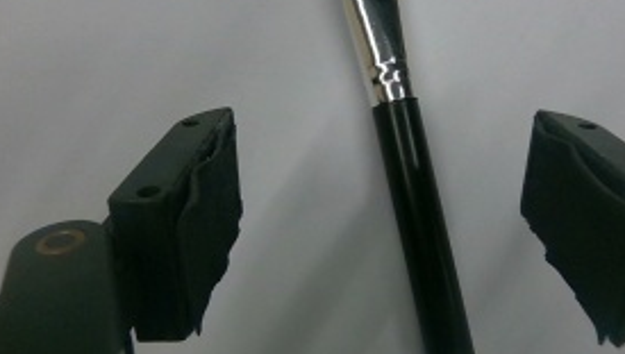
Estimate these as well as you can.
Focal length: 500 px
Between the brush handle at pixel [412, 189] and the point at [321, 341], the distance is five centimetres.
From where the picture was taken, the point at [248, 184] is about thirteen centimetres away.
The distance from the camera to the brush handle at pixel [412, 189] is twelve centimetres.
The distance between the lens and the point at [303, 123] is thirteen centimetres.
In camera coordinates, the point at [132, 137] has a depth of thirteen centimetres.
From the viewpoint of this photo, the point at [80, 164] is thirteen centimetres away.
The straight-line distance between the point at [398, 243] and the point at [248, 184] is four centimetres.
